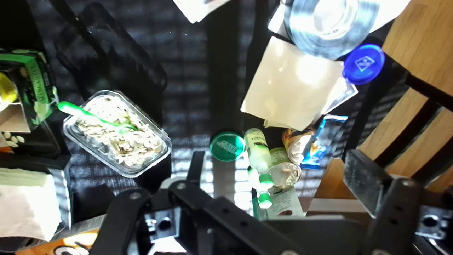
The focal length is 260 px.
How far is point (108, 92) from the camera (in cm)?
49.6
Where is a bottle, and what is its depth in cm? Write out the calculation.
Pixel: (260, 159)
Edges: (249, 161), (270, 155)
Size in pixels = √((270 - 249)² + (161 - 155)²) = 22 px
Actual size ≈ 4.5 cm
Depth = focal length · actual size / size in pixels = 260 · 4.5 / 22 = 53.2 cm
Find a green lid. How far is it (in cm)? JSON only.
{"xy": [227, 147], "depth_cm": 63.5}
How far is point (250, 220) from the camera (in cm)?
8.7
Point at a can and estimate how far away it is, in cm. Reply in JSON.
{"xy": [296, 138], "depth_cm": 57.1}
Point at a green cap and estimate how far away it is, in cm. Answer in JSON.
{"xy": [264, 203], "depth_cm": 53.7}
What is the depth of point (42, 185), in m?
0.57
